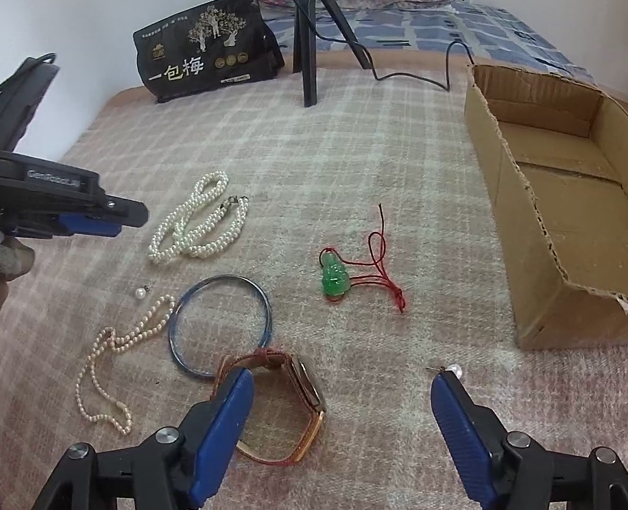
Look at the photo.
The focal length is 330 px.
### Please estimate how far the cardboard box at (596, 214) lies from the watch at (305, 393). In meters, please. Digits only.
0.256

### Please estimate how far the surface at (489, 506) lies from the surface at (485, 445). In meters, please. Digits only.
0.015

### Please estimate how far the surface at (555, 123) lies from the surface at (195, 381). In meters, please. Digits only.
0.399

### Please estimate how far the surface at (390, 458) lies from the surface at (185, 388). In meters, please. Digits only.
0.121

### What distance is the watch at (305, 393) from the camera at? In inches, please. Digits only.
5.7

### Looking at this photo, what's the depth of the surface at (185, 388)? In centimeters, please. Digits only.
17.1

